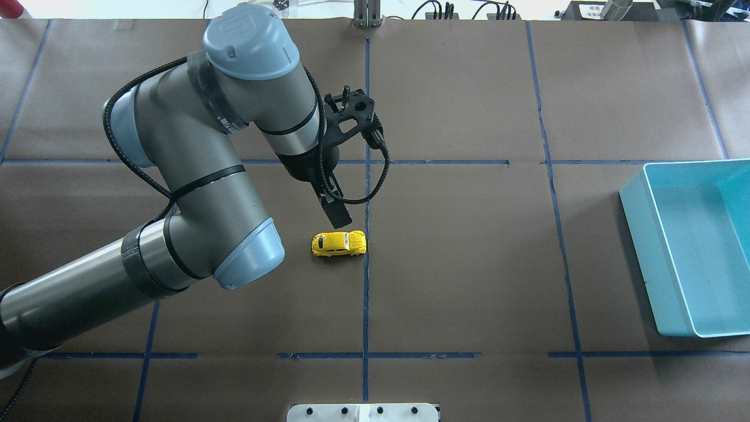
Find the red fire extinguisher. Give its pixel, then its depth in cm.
(9, 9), 114.1 cm
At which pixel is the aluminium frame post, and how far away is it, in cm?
(366, 13), 99.2 cm
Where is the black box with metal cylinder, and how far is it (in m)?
(590, 10), 1.102 m
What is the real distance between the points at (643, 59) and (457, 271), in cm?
71.6
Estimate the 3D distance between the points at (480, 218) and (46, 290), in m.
0.707
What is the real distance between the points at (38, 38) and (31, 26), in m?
0.048
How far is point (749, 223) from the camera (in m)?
0.828
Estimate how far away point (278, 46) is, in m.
0.369
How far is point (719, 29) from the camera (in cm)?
103.6
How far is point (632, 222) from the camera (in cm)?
83.4
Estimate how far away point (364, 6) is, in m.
0.972
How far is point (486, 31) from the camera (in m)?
1.031
